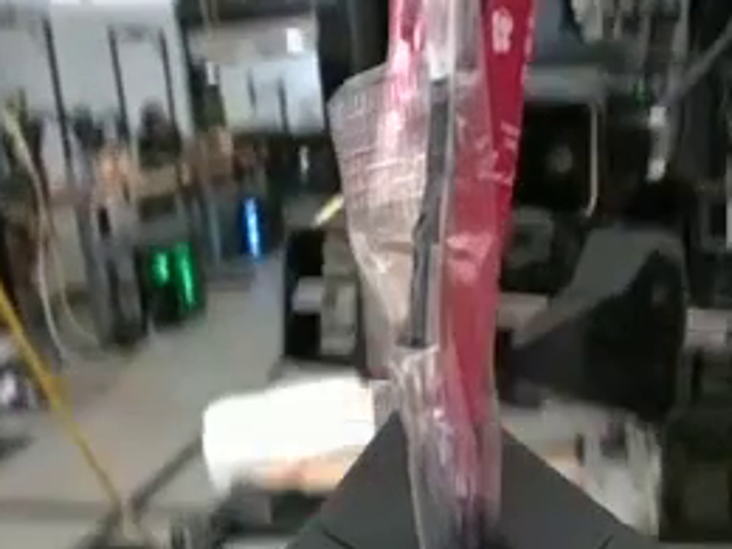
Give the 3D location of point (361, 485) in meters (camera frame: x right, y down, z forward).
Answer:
(0.000, 0.019, 0.082)

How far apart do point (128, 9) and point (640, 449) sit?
501.7 centimetres

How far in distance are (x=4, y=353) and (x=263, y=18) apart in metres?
2.37

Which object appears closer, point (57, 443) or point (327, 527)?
point (327, 527)

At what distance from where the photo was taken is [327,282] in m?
0.36

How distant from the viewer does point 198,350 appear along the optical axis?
15.874 feet

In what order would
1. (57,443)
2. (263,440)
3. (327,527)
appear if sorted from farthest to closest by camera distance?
(57,443)
(263,440)
(327,527)

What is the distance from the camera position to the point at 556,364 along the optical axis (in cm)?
26.2

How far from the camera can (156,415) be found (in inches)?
152.46

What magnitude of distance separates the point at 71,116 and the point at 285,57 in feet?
4.22

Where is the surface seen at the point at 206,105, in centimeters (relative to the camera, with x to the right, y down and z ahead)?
(-94.2, -99.4, 541.2)

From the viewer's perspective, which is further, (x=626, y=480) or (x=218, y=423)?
(x=218, y=423)

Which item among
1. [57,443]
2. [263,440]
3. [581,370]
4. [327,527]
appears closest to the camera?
[327,527]

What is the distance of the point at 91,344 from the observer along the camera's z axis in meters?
5.14

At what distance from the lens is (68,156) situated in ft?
17.33

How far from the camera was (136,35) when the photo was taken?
5.27 metres

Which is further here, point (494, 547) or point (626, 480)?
point (626, 480)

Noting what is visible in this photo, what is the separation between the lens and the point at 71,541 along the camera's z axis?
2746 millimetres

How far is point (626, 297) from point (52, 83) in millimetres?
5382

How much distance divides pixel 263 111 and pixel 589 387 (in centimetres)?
531.0

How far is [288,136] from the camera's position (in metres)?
5.52

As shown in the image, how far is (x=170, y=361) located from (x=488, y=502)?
475.2 centimetres

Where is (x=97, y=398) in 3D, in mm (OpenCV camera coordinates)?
(-1249, 577, 4193)
